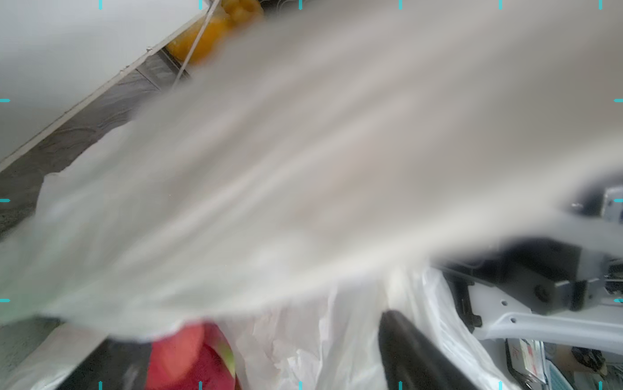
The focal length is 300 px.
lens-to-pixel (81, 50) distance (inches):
7.4
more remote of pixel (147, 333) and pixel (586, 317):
pixel (586, 317)
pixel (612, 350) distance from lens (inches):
16.3
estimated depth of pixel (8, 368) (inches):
9.1
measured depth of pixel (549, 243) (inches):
7.0
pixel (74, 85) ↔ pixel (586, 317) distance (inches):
22.0
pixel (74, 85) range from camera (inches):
7.0
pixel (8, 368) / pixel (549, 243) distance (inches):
15.5
